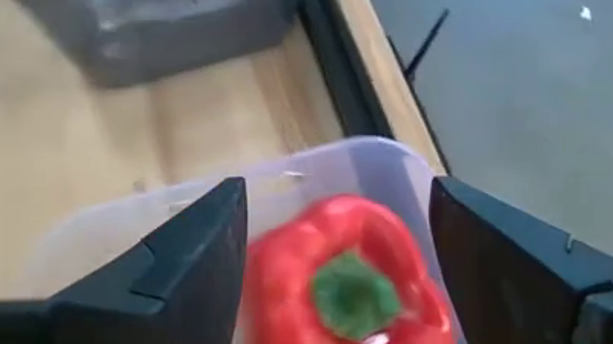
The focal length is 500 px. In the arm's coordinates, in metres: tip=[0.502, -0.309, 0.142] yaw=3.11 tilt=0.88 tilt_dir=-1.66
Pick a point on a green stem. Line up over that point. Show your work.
Green stem: pixel (347, 295)
Where the gripper would land: (319, 263)
Gap right in the image: about 0.008 m
Gap up in the image: about -0.011 m
Image right, in the arm's axes = (cos(yaw), sin(yaw)) = (cos(3.11), sin(3.11)) = (-1.000, 0.032)
Image up, in the arm's axes = (-sin(yaw), cos(yaw)) = (-0.032, -1.000)
Move = gap right * image right + gap up * image up = 0.008 * (-1.000, 0.032) + (-0.011) * (-0.032, -1.000) = (-0.008, 0.011) m
Target = tip + move = (0.502, -0.309) + (-0.008, 0.011) = (0.494, -0.298) m
Length of the move = sqrt((-0.008)^2 + 0.011^2) = 0.014 m
Lined up already (within 0.02 m)? 0.014 < 0.02, so yes
